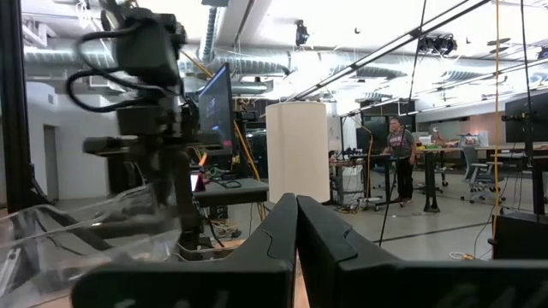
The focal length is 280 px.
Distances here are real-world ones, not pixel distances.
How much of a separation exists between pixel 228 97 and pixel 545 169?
2.545m

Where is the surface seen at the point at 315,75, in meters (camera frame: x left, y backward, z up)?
(-0.705, -4.569, 1.312)

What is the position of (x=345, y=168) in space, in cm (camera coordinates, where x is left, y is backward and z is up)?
(-104.4, -398.9, -18.2)

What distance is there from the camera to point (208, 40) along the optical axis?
11.934 feet

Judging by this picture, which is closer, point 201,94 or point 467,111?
point 201,94

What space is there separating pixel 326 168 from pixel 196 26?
3.598 metres

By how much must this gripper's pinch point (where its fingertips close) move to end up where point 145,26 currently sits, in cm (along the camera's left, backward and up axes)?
(15.7, -21.0, 16.7)

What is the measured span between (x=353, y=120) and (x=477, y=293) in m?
4.819

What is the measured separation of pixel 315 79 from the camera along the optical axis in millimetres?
4594

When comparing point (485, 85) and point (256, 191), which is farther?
point (485, 85)

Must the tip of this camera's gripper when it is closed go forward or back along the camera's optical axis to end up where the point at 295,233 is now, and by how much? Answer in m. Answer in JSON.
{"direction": "back", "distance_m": 0.036}

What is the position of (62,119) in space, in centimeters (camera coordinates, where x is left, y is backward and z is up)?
(353.7, -462.0, 60.7)

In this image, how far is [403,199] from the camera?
13.151 ft

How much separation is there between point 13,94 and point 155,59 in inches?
20.66

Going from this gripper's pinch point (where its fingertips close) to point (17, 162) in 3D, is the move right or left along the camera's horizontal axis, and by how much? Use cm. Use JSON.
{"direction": "left", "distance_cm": 58.0}

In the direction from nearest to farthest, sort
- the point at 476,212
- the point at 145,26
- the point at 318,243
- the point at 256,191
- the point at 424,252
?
the point at 318,243 → the point at 145,26 → the point at 256,191 → the point at 424,252 → the point at 476,212

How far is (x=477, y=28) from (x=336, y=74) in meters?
2.002

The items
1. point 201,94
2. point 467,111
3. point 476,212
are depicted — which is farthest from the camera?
point 467,111

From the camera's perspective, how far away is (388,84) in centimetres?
479.5

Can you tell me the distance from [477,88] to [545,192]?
2774 millimetres

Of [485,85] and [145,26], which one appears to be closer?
[145,26]

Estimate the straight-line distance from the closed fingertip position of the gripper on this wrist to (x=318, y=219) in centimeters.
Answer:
2.8

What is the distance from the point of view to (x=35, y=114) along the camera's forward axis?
442.8 cm

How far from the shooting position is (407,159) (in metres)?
3.938

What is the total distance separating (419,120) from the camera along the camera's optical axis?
512.5 centimetres

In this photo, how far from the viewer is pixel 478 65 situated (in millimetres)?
4620

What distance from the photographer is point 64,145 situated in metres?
4.659
